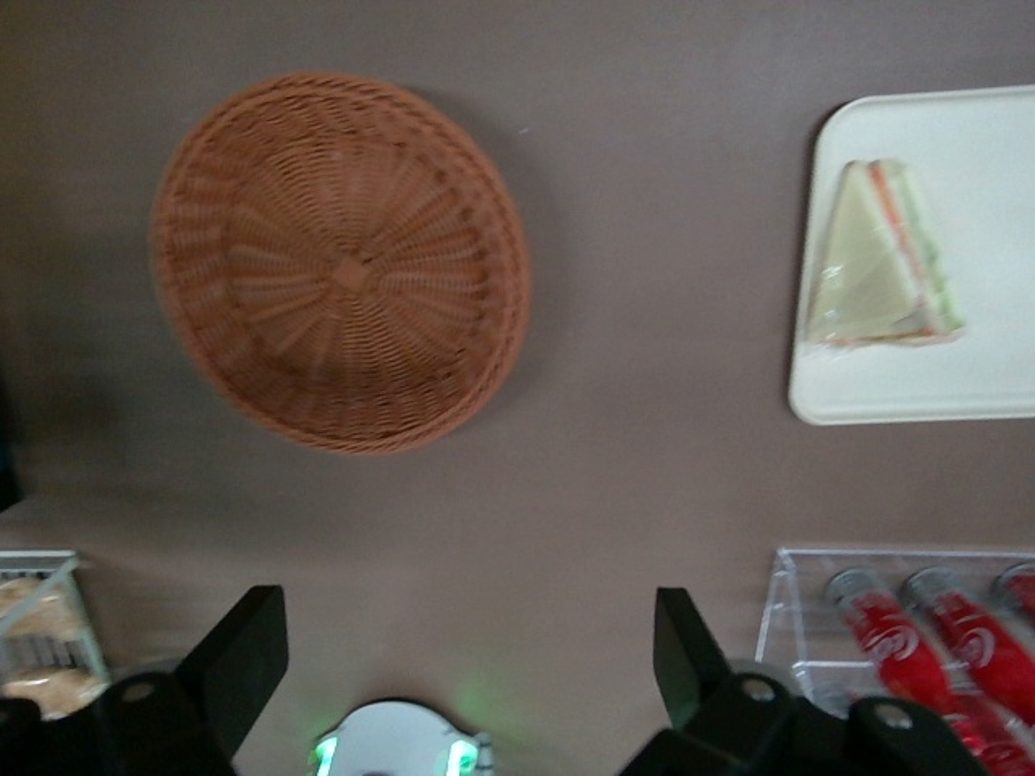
Operator: Dragging the basket located at (340, 241) to the right in the image: away from the centre or toward the centre?
Robot: Toward the centre.
Operator: Placing a thin print of this photo face up on a lightbox and looking down, which side would the basket located at (340, 241) appear on: right or left?
Robot: Left.
Operator: Taking min over x of the image's centre point and the sandwich located at (878, 286), which would be picked, the object or the centre?
Robot: The centre.
